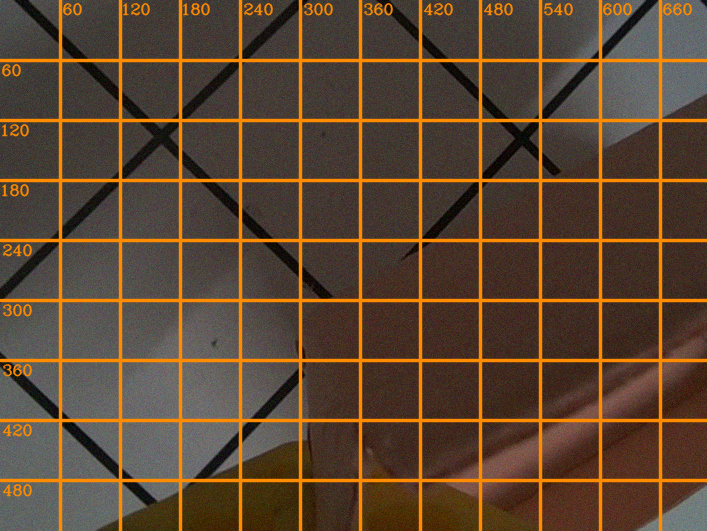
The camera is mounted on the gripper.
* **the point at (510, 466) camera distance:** 0.235 m
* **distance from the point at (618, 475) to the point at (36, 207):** 0.238 m
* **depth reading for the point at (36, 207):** 0.214 m
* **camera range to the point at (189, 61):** 0.224 m
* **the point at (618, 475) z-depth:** 0.232 m
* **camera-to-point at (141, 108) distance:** 0.221 m
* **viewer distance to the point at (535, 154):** 0.245 m
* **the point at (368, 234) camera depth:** 0.233 m
